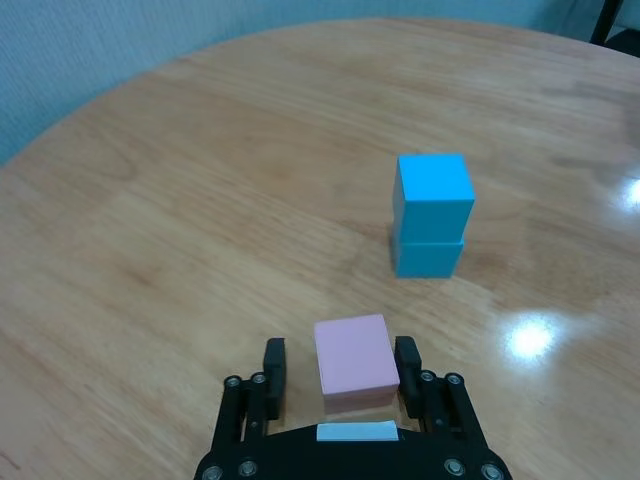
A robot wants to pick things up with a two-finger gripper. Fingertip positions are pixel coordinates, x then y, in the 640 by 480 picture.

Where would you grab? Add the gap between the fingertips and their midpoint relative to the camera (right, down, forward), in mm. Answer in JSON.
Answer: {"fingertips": [[370, 223], [475, 221]], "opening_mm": 52, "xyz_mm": [54, -11, 196]}

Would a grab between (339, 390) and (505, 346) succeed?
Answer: No

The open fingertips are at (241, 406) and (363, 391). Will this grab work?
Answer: No

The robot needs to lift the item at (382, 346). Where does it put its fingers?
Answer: [[294, 380], [410, 363]]

